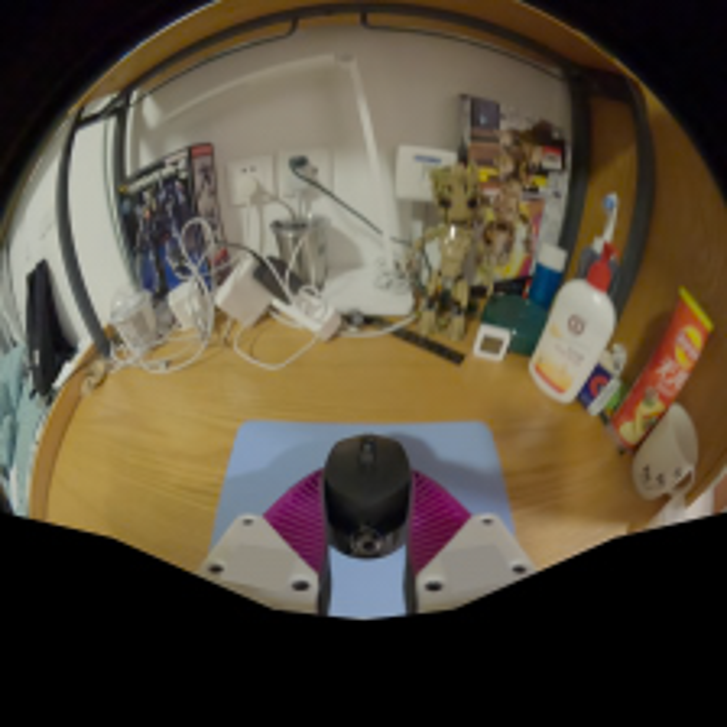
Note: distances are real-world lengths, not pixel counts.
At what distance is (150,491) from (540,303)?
23.92 inches

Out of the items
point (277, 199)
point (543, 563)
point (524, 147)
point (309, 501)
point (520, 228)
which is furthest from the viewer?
point (277, 199)

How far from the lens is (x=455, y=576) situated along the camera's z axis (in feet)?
0.213

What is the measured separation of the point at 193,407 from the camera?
300 mm

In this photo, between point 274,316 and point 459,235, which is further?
point 274,316

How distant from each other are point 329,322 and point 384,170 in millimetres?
272

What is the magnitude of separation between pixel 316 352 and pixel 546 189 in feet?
1.458

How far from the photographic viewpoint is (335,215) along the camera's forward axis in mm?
440

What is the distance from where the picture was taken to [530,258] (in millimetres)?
407

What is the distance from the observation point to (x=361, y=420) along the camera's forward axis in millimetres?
290

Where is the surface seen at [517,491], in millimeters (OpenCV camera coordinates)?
(146, 122, 220)

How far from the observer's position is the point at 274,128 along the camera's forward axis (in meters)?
0.321

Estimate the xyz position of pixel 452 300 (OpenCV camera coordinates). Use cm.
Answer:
(12.2, -8.6, 37.1)

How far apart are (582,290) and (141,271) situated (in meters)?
0.699

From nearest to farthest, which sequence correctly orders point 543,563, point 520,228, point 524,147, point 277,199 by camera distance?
point 543,563
point 524,147
point 520,228
point 277,199

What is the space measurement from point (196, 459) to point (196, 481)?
2.7cm

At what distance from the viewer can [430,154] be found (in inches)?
12.73

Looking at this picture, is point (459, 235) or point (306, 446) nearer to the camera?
point (306, 446)

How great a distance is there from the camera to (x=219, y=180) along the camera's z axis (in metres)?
0.374

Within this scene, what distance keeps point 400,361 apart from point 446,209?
216 millimetres

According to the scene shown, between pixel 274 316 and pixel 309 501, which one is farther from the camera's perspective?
pixel 274 316

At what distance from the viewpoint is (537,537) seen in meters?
0.181

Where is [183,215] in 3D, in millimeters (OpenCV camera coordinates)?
(-297, -242, 347)
